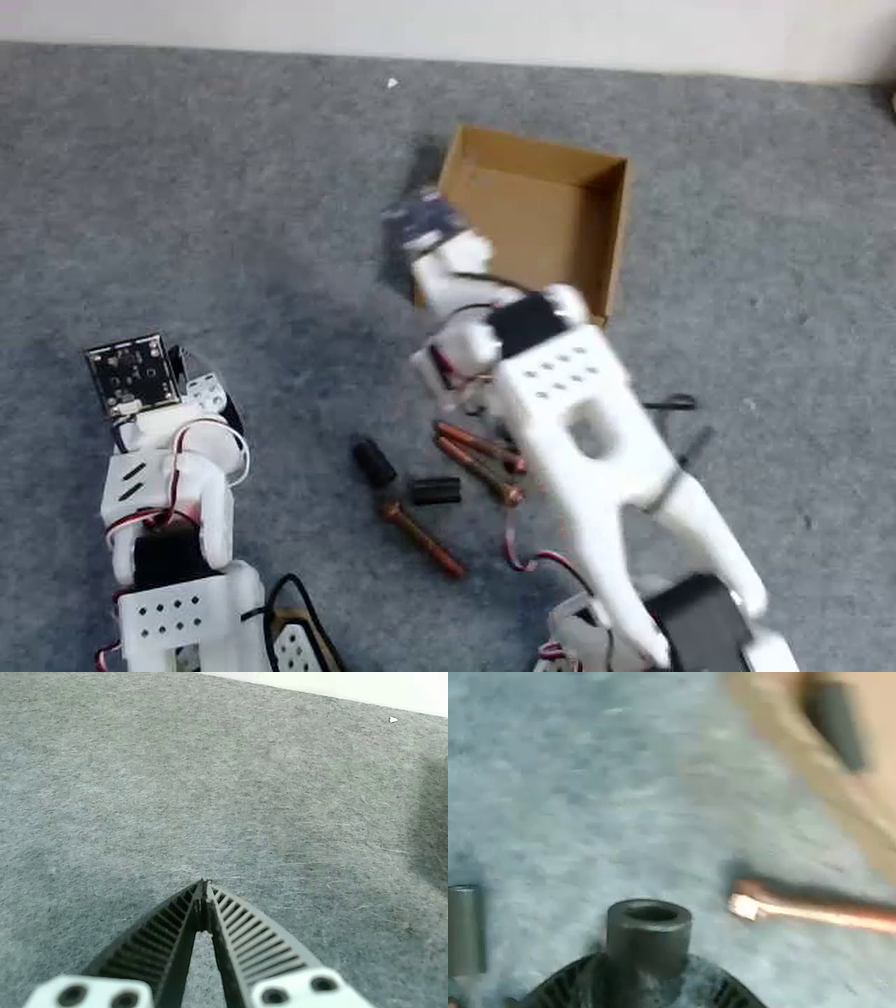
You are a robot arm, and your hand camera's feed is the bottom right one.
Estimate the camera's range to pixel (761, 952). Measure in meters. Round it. It's roughly 0.21 m from the lens.
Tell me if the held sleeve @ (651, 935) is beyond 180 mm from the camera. No.
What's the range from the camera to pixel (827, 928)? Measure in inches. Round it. About 8 in.
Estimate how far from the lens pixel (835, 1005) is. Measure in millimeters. Approximately 211 mm.
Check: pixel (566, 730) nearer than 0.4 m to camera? Yes.
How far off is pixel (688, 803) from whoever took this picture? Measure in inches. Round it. About 8 in from the camera.
